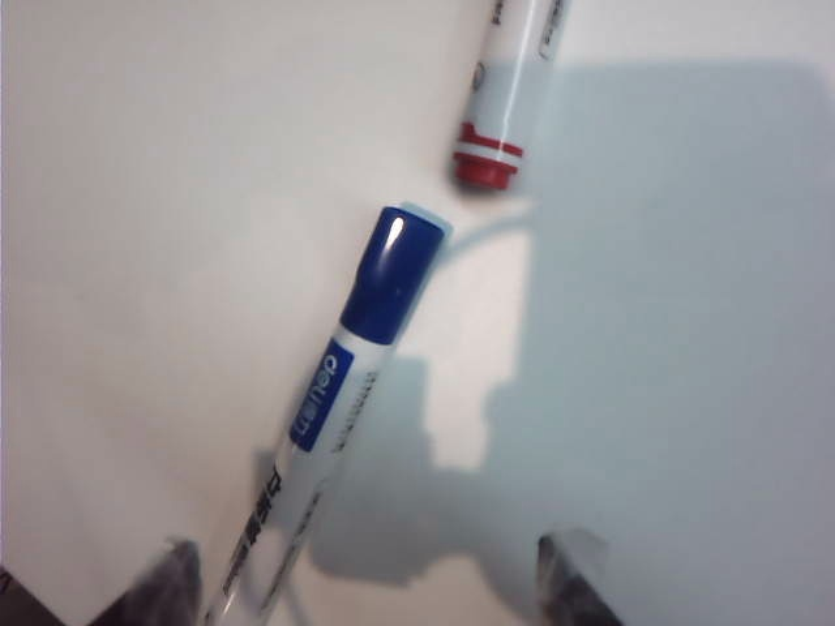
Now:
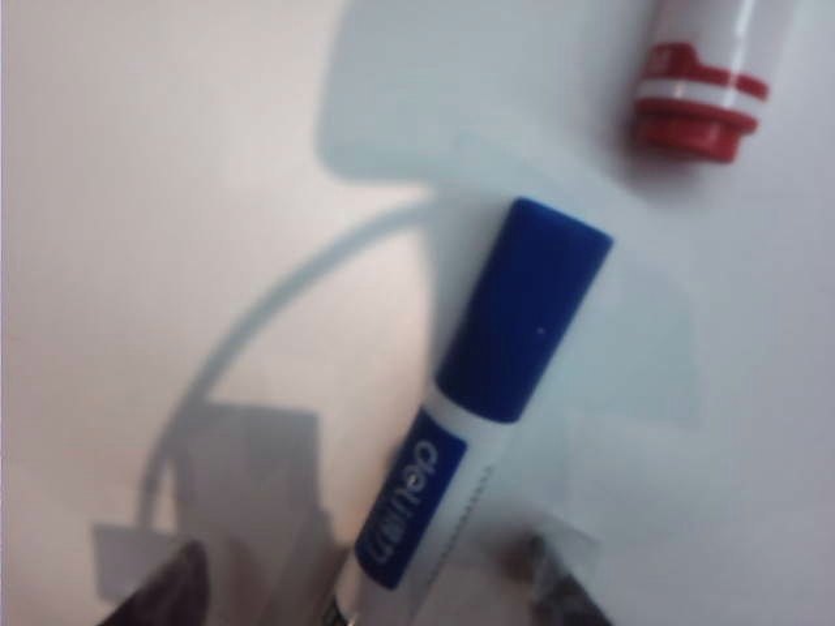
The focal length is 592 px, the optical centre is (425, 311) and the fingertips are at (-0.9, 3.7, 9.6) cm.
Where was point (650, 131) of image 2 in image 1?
[461, 171]
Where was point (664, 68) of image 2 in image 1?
[462, 136]
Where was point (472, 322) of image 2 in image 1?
[361, 282]
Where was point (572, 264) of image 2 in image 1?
[416, 244]
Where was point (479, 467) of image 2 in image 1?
[363, 372]
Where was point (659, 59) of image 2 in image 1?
[461, 131]
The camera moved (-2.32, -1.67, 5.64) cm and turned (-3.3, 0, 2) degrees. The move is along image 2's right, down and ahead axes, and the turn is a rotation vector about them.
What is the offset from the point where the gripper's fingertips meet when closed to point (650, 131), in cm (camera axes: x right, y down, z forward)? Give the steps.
Match in image 1: (461, 171)
Lens distortion: small
Without the rotation = (461, 171) rotated by (3.3, 0, -2) degrees = (456, 133)
Parallax in x = 456 − 650 = -194 px
Pixels from centre = 456 − 425 = 31 px
Depth = (focal length × move right − pixels from centre × move ahead) / parallax = (592 × (-2.32) − 31 × 5.64) / (-194) = (-1373.44 − 174.84) / (-194) = -1548.28 / (-194) = 8.0 cm
Right of the camera = (x − centre x) × depth / focal length = (650 − 425) × 8.0 / 592 = 3.0 cm
Down from the camera = (y − centre y) × depth / focal length = (131 − 311) × 8.0 / 592 = -2.4 cm
From the fingertips = (right, down, depth) − fingertips = (3.0, -2.4, 8.0) − (-0.9, 3.7, 9.6) = (3.9, -6.1, -1.6) cm
Is that point where the fingertips would close? no
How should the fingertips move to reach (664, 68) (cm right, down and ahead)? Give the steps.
Match in image 1: (462, 136)
Lens distortion: small
Without the rotation = (462, 136) rotated by (3.3, 0, -2) degrees = (456, 97)
Parallax in x = 456 − 664 = -208 px
Pixels from centre = 456 − 425 = 31 px
Depth = (focal length × move right − pixels from centre × move ahead) / parallax = (592 × (-2.32) − 31 × 5.64) / (-208) = (-1373.44 − 174.84) / (-208) = -1548.28 / (-208) = 7.4 cm
Right of the camera = (x − centre x) × depth / focal length = (664 − 425) × 7.4 / 592 = 3.0 cm
Down from the camera = (y − centre y) × depth / focal length = (68 − 311) × 7.4 / 592 = -3.0 cm
From the fingertips = (right, down, depth) − fingertips = (3.0, -3.0, 7.4) − (-0.9, 3.7, 9.6) = (3.9, -6.7, -2.2) cm
Is that point where the fingertips would close? no
